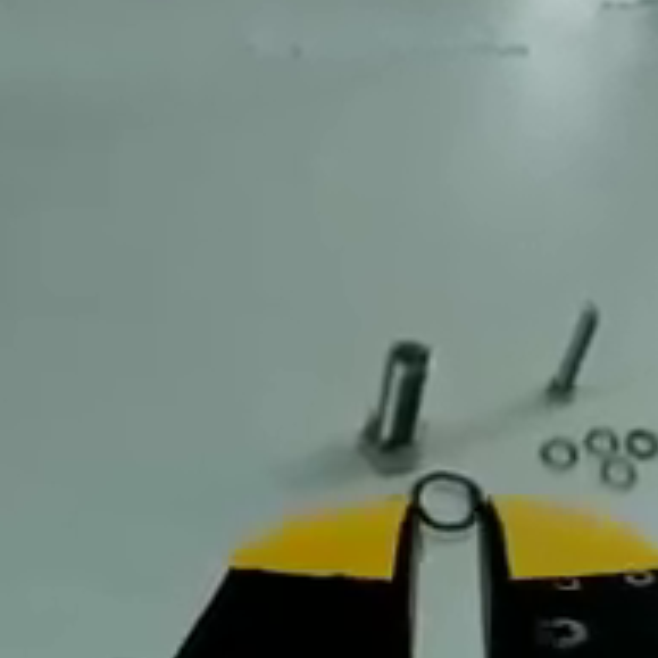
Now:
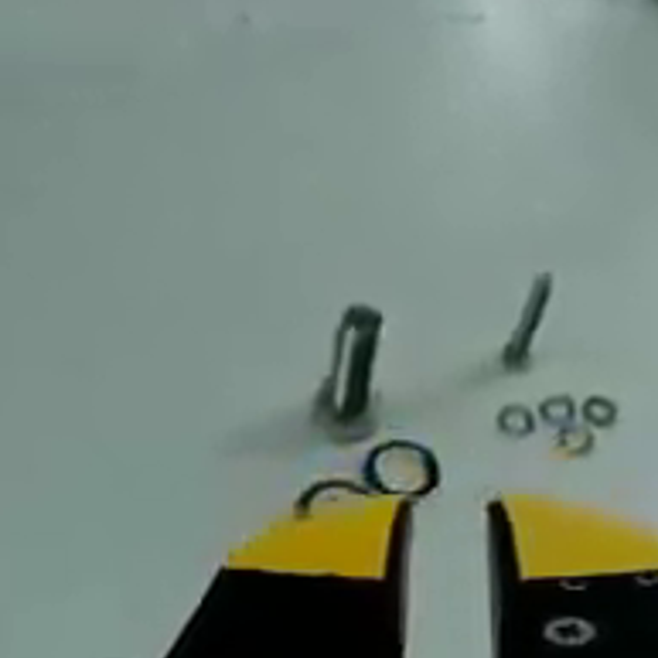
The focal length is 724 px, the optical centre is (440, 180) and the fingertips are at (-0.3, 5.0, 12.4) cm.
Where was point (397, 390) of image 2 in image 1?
[442, 423]
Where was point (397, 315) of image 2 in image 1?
[442, 348]
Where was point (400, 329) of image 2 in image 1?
[444, 362]
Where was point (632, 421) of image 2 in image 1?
out of view
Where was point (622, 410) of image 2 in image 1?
out of view
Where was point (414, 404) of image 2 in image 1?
[459, 436]
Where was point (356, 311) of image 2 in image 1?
[405, 348]
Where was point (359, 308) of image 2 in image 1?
[409, 345]
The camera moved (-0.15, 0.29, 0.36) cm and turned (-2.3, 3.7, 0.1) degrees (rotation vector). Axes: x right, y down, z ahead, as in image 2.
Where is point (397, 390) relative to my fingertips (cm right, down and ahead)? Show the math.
Match in image 1: (442, 423)
Lens distortion: small
Corrected for the turn = (442, 423) rotated by (2.3, -3.7, -0.1) degrees = (396, 392)
Disparity in y = 392 − 390 = 2 px, too small to triangulate
Estimated depth ≈ 34.6 cm
Right of the camera ≈ -2.1 cm
Down from the camera ≈ 10.3 cm
From the fingertips = (right, down, depth) − fingertips = (-2.1, 10.3, 34.6) − (-0.3, 5.0, 12.4) = (-1.8, 5.3, 22.2) cm
Would the fingertips close on that exact spot? no
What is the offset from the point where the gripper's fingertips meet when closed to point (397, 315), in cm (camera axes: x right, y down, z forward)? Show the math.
Match in image 1: (442, 348)
Lens distortion: small
Corrected for the turn = (442, 348) rotated by (2.3, -3.7, -0.1) degrees = (396, 318)
Disparity in y = 318 − 315 = 3 px, too small to triangulate
Estimated depth ≈ 38.8 cm
Right of the camera = (x − centre x) × depth ÷ focal length = (397 − 440) × 38.8 ÷ 724 = -2.3 cm
Down from the camera = (y − centre y) × depth ÷ focal length = (315 − 180) × 38.8 ÷ 724 = 7.2 cm
From the fingertips = (right, down, depth) − fingertips = (-2.3, 7.2, 38.8) − (-0.3, 5.0, 12.4) = (-2.0, 2.2, 26.4) cm
Would the fingertips close on that exact spot? no
